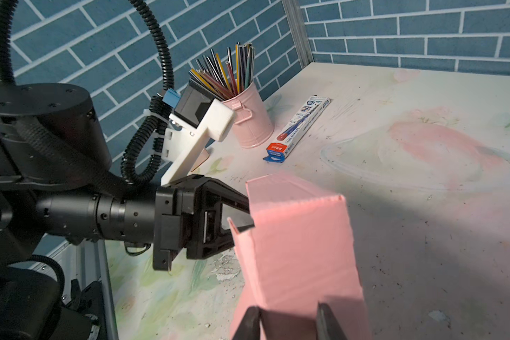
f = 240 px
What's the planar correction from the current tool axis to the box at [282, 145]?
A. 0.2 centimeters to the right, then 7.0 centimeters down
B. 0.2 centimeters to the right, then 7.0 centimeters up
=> A
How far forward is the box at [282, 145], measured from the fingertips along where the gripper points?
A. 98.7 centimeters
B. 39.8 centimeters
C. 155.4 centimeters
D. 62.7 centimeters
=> B
